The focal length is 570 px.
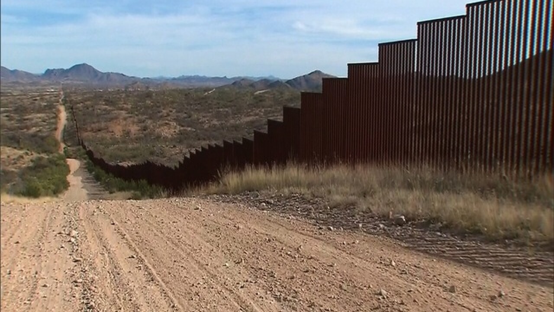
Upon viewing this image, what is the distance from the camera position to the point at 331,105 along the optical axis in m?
16.4

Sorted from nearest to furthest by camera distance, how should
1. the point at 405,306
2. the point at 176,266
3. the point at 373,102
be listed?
1. the point at 405,306
2. the point at 176,266
3. the point at 373,102

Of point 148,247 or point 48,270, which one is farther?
point 148,247

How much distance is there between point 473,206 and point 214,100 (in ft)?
233

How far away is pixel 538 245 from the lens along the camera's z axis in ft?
22.6

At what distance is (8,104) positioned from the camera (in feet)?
14.7

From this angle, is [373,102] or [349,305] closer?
[349,305]

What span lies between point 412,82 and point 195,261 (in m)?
8.20

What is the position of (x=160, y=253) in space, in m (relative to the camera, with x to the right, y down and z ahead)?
(-1.51, 1.27, 7.37)

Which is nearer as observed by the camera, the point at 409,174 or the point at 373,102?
the point at 409,174

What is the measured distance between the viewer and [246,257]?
7258 mm

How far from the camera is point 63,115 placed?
55312mm

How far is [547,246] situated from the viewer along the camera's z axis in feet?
22.3

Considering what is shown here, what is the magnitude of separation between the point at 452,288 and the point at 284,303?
1731 millimetres

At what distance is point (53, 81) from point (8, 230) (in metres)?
4.37

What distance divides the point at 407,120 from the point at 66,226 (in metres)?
8.26

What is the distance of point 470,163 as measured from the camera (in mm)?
11391

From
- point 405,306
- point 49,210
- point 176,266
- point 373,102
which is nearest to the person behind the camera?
point 405,306

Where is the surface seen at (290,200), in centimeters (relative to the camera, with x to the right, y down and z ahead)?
(27, 92, 1183)

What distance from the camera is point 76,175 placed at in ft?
70.6

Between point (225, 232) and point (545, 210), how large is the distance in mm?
4593

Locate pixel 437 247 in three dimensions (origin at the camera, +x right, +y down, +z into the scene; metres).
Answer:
(2.10, 1.19, 7.44)

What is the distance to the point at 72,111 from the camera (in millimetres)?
65875
